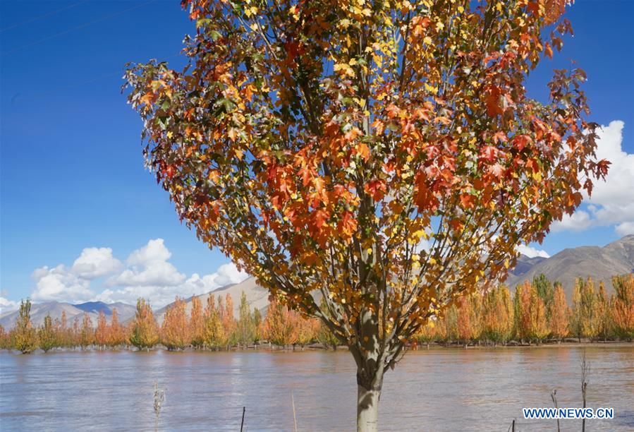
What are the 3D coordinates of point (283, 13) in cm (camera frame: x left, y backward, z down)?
(35, -621, -207)

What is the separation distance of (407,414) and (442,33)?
67.6ft

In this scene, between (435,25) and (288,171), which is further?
(435,25)

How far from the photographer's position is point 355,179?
598 cm

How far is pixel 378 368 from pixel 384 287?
90 centimetres

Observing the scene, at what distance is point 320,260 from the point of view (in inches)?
224

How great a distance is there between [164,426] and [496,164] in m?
21.5

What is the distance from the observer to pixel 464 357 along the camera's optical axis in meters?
70.5

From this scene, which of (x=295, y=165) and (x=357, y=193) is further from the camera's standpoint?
(x=357, y=193)

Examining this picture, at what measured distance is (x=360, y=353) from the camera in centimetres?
648

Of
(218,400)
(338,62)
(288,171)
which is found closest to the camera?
(288,171)

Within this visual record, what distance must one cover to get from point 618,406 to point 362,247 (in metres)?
23.6

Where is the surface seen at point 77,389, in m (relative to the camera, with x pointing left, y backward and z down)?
(15.37, -39.06, 11.13)

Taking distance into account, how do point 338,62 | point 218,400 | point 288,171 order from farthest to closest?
point 218,400 → point 338,62 → point 288,171

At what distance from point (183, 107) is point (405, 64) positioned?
92.8 inches

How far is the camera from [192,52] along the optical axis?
6527 millimetres

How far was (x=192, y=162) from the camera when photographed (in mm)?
5477

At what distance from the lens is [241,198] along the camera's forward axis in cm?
615

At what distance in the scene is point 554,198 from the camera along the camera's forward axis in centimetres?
584

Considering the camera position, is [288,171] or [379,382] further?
[379,382]

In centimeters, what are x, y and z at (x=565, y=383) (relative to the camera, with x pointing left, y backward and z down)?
(-1386, -3394, 935)

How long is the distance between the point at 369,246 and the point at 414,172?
0.81 metres

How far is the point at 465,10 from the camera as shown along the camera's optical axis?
6355mm
